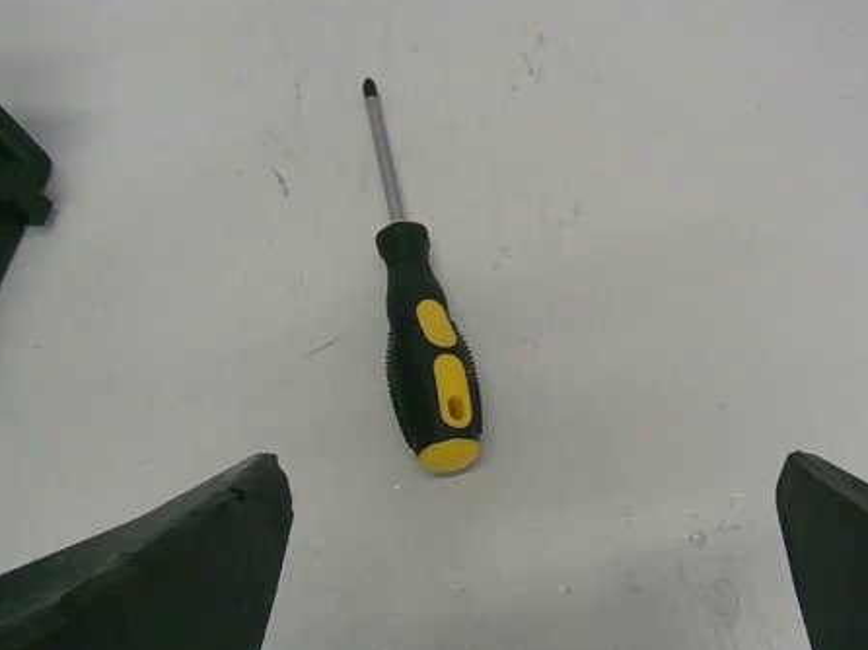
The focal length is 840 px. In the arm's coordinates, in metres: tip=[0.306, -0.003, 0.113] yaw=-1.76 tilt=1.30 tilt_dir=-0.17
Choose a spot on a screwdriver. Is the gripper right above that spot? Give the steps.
Screwdriver: at (429, 359)
Spot straight below the gripper: (562, 573)
Offset right in the image ≈ -0.037 m
Offset up in the image ≈ 0.057 m
Image right, in the arm's axes = (cos(yaw), sin(yaw)) = (cos(-1.76), sin(-1.76)) = (-0.188, -0.982)
Image up, in the arm's axes = (-sin(yaw), cos(yaw)) = (0.982, -0.188)
Move = offset right * image right + offset up * image up = -0.037 * (-0.188, -0.982) + 0.057 * (0.982, -0.188) = (0.063, 0.026) m
New position = tip + move = (0.306, -0.003) + (0.063, 0.026) = (0.369, 0.023) m
Length of the move = sqrt(0.063^2 + 0.026^2) = 0.068 m
Lined up (within 0.02 m)? 0.068 >= 0.02, so no
